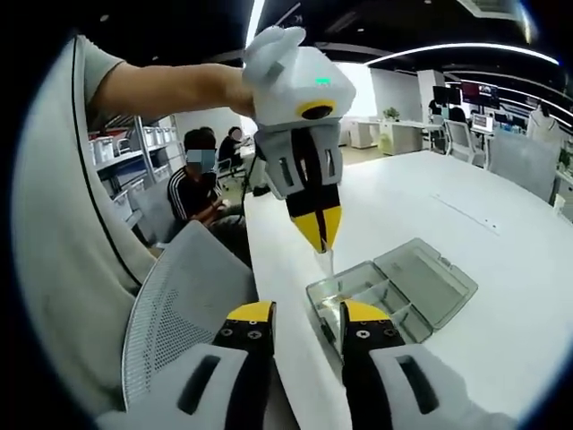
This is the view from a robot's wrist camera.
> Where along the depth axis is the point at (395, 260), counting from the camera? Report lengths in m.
0.30 metres from the camera.
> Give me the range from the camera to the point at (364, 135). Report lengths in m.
The point at (364, 135) sits about 4.34 metres away.
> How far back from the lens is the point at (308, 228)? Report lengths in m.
0.18 metres, roughly.
